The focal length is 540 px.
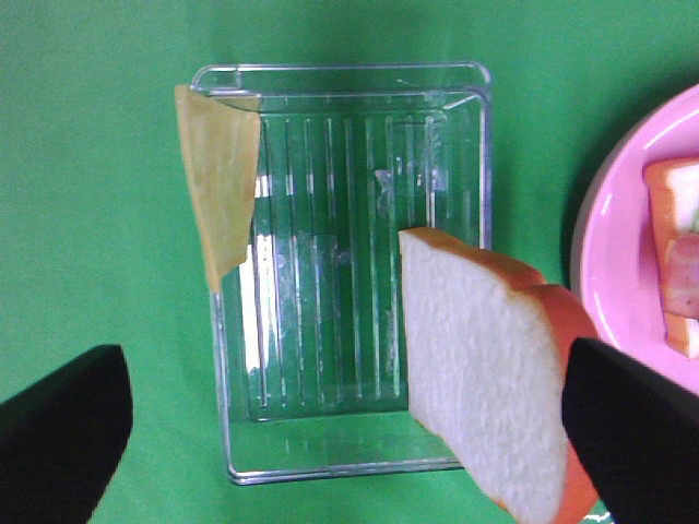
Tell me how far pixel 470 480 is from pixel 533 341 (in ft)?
0.602

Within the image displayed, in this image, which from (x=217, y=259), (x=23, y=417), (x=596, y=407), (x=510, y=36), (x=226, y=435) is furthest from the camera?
(x=510, y=36)

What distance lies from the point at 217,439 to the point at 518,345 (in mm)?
196

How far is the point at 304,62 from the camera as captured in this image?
0.285 metres

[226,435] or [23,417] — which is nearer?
[23,417]

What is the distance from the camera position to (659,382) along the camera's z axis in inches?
3.81

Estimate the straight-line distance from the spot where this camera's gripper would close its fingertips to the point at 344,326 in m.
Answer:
0.187

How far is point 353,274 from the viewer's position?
303 mm

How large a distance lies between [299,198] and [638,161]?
0.616 feet

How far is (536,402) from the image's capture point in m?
0.188

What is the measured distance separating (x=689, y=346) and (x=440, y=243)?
0.525 ft

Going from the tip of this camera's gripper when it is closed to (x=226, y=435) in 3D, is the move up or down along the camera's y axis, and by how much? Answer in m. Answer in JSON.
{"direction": "down", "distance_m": 0.067}

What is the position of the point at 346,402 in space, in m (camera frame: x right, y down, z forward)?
(0.000, 0.095, 0.314)

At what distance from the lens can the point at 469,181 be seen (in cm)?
30.1

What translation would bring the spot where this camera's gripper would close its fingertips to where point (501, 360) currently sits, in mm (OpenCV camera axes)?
(59, 15, 86)

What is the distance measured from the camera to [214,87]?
235 millimetres

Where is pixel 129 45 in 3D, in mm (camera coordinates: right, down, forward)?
(-111, -98, 276)

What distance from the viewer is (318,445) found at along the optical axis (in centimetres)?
31.8

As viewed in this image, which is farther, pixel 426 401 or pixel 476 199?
pixel 476 199

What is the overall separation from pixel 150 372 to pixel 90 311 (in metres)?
0.047

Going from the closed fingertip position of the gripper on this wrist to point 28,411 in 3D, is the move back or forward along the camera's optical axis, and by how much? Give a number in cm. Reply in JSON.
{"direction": "back", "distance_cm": 3.3}

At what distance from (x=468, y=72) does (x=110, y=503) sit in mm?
312

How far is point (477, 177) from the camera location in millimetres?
302

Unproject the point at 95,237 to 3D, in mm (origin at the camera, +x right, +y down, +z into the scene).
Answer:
(-134, 0, 289)

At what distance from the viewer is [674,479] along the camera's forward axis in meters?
0.086

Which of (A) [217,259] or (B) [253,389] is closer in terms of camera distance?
(A) [217,259]

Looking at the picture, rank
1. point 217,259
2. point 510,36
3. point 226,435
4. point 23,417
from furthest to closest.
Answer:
point 510,36 → point 226,435 → point 217,259 → point 23,417
